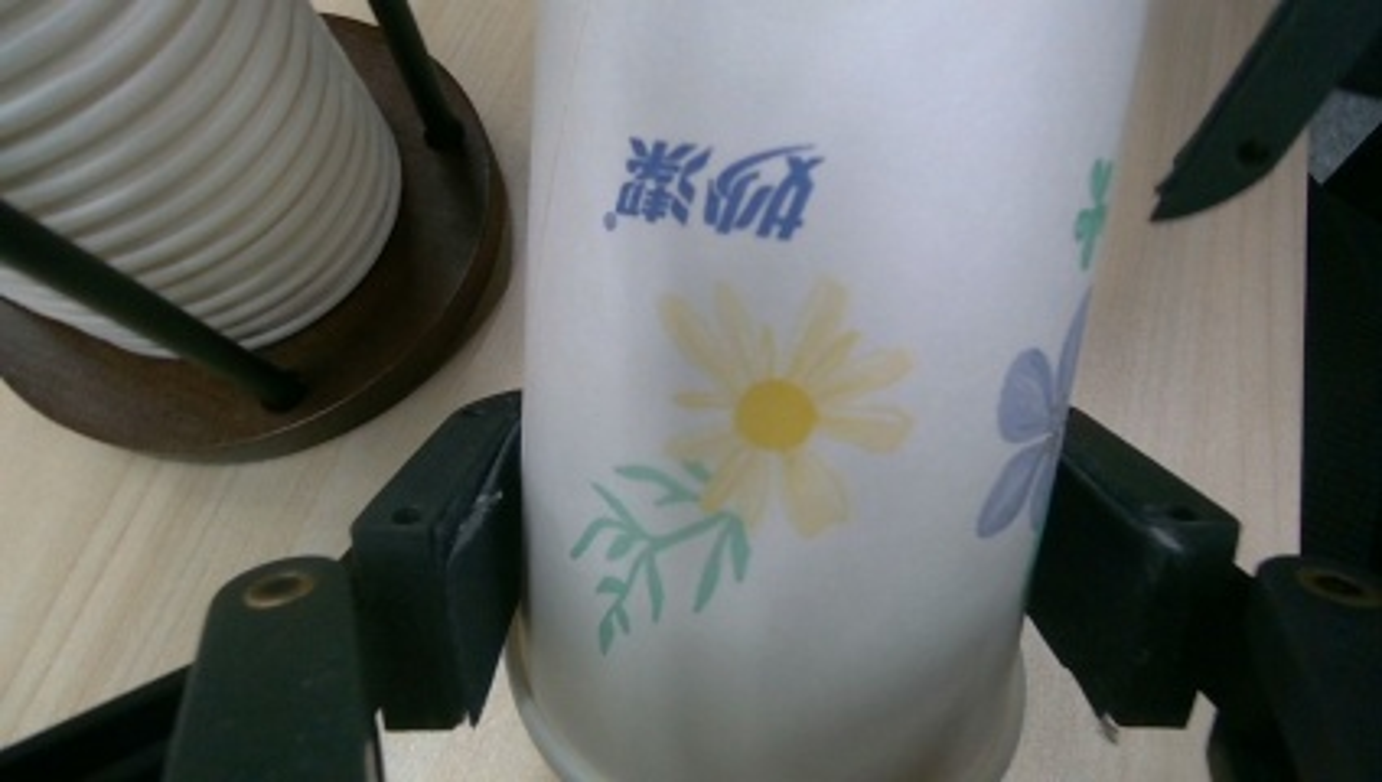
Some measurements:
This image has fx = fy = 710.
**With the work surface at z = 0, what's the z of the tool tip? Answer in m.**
0.032 meters

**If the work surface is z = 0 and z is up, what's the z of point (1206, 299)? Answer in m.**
0.000 meters

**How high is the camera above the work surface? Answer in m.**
0.141 meters

